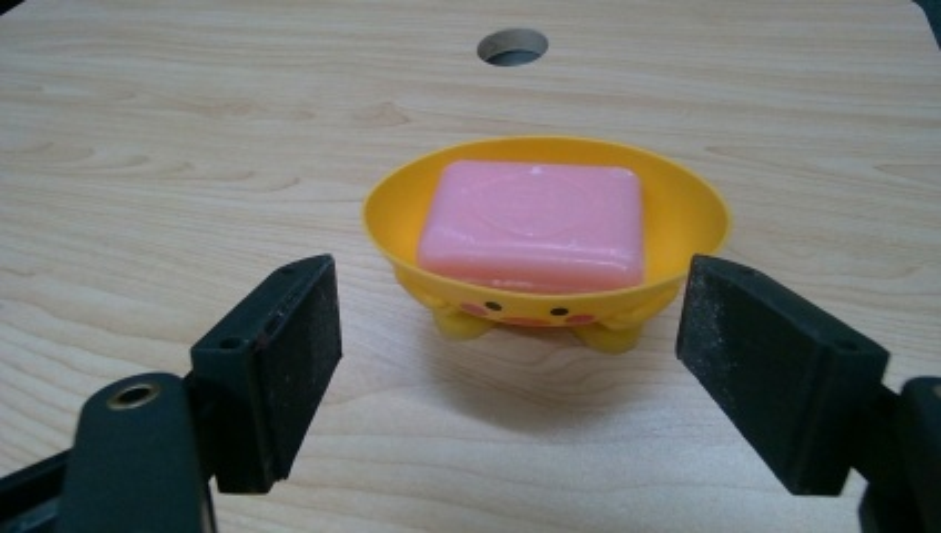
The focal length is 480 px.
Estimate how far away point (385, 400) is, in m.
0.193
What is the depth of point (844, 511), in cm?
15.0
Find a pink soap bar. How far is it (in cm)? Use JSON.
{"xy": [533, 225], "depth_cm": 16.6}
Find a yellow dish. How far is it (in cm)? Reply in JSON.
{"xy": [686, 216], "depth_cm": 17.4}
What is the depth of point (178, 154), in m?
0.312
